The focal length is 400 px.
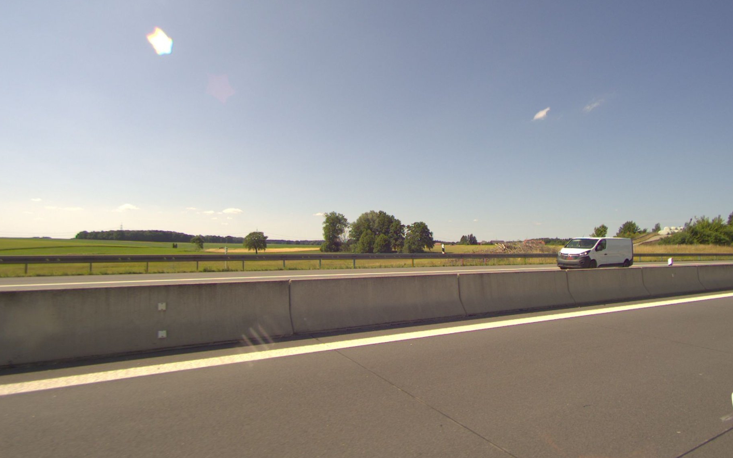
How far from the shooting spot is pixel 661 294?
10869 mm

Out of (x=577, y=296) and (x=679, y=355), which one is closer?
(x=679, y=355)

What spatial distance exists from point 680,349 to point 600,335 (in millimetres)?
979

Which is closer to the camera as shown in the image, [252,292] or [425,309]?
[252,292]

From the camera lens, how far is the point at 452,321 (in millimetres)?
6979

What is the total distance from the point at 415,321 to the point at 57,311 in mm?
5101

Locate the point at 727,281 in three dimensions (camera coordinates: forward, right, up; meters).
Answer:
(14.11, 12.84, -1.81)

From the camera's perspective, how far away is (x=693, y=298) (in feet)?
33.1

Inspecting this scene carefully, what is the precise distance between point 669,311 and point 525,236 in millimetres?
47031

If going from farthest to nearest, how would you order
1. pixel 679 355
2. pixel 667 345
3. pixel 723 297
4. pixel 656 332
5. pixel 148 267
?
pixel 148 267 → pixel 723 297 → pixel 656 332 → pixel 667 345 → pixel 679 355

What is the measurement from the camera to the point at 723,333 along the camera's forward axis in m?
6.42

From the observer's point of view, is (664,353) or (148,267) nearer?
(664,353)

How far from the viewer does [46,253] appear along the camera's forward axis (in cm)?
1513

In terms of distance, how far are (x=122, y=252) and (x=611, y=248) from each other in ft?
83.9

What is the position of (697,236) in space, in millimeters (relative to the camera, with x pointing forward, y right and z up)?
(69025, 57559, -1355)

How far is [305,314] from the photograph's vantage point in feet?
20.2

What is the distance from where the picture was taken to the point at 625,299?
9803mm

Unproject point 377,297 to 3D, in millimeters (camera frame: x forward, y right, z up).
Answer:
(6937, 193, -1150)

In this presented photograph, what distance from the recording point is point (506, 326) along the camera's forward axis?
6815 mm

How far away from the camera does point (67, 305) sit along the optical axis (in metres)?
4.73

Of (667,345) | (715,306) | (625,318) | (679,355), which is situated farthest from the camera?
(715,306)

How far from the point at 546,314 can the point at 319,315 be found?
447 centimetres

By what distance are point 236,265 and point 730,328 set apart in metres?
16.9
